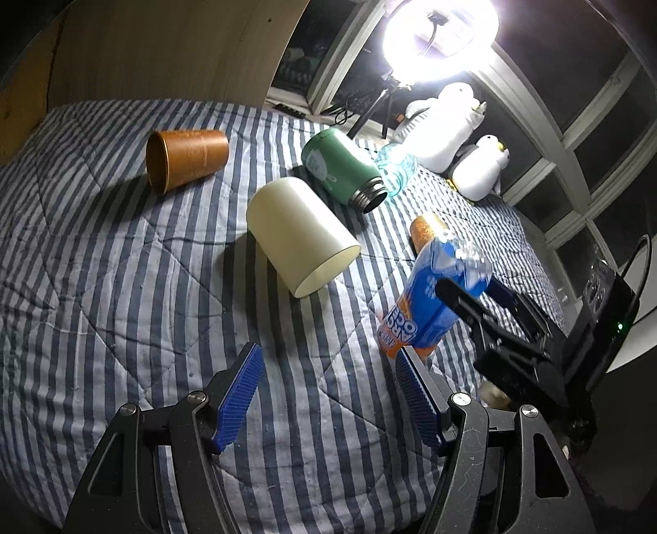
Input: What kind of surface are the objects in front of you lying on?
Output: They are lying on a quilted fabric with dark and light stripes.
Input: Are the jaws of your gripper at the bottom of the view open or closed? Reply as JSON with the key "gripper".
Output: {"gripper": "open"}
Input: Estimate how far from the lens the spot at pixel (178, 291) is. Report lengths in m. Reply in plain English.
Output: The z-distance from the camera to the spot at pixel (178, 291) is 0.193 m.
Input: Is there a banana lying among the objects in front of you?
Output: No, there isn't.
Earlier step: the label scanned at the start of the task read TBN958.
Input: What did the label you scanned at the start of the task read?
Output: The label read TBN958.
